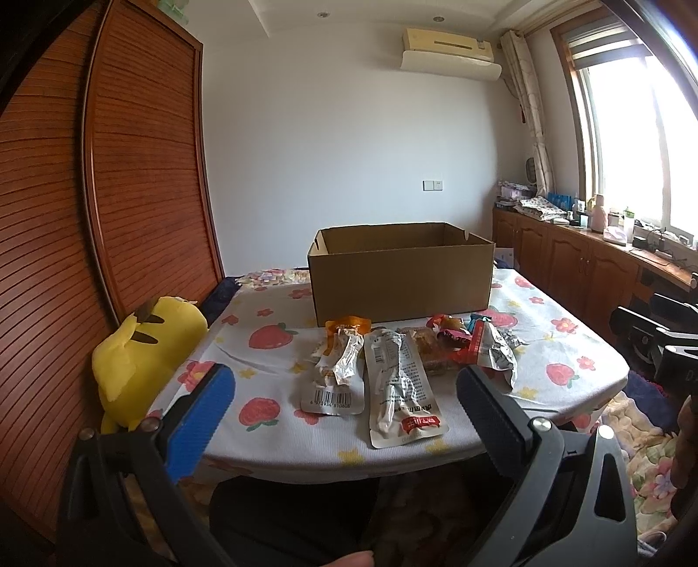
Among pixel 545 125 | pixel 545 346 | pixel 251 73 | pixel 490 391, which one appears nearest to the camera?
pixel 490 391

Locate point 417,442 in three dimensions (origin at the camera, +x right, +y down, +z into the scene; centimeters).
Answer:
(6.6, 14.5, 21.6)

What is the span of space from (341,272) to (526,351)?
31.1cm

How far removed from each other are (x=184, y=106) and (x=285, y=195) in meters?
1.251

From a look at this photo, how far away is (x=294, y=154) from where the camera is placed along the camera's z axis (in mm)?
1932

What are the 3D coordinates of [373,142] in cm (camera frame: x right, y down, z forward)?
(20.5, -115.5, 189.3)

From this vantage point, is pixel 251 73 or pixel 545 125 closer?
pixel 545 125

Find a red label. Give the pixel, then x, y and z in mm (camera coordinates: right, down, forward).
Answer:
(420, 423), at (71, 131, 229)

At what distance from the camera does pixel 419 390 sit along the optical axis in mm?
270

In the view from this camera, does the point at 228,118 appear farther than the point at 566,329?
Yes

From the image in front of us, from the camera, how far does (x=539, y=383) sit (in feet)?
0.853

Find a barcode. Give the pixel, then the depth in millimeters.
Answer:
(331, 398), 275 millimeters

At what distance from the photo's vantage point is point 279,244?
87.64 inches

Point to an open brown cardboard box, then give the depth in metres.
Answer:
(401, 273), 0.417 metres

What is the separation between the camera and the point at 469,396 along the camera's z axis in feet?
0.310

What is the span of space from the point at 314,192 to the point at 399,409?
2.046 metres

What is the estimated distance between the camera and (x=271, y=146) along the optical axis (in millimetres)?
1899

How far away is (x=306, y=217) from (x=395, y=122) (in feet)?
3.551

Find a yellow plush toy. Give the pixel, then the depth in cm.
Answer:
[144,353], 51.0 cm

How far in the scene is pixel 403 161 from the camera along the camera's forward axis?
1.950 metres

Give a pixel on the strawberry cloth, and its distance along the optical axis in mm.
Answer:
(262, 410), 276 mm

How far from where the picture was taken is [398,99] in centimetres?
173.8

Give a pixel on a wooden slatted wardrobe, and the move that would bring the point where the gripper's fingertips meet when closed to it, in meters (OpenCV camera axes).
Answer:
[131,174], offset (-0.706, -0.406, 0.470)
